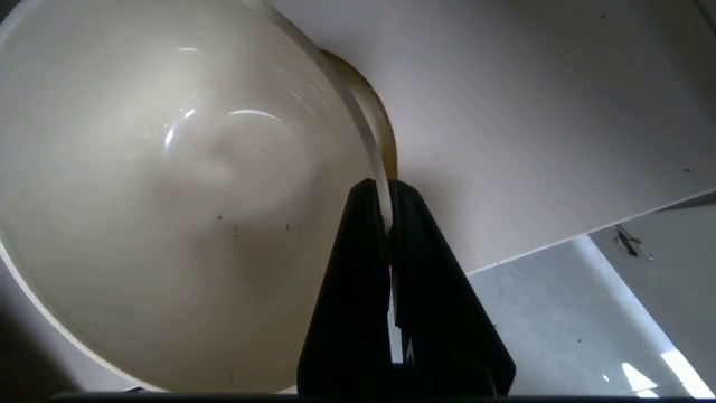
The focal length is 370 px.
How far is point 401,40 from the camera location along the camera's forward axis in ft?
0.753

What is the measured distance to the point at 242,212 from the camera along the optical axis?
191mm

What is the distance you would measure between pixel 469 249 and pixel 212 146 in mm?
149

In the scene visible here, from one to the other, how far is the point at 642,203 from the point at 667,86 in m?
0.057

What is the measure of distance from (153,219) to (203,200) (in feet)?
0.087

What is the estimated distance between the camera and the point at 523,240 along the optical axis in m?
0.191

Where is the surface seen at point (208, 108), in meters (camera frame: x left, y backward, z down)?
(0.074, -0.181, -0.046)

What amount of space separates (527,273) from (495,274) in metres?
0.051

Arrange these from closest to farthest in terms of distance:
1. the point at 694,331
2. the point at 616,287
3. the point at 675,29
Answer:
the point at 675,29 < the point at 694,331 < the point at 616,287

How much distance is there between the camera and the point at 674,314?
31.5 centimetres

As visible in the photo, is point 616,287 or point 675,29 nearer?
point 675,29

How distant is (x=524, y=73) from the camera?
19.6cm

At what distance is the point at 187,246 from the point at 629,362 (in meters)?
0.578

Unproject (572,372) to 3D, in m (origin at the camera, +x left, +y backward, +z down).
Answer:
(-0.303, -0.512, 0.243)

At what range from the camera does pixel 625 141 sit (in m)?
0.178

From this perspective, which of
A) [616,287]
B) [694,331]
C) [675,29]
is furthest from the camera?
[616,287]

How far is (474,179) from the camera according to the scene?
20.2cm

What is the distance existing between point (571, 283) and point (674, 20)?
1.381 ft

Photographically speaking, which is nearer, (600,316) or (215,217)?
(215,217)

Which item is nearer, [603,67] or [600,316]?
[603,67]

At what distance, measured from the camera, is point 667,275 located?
286mm

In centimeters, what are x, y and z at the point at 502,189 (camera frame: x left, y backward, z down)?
(-7.8, -19.7, -0.6)

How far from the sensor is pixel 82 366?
10.62 inches
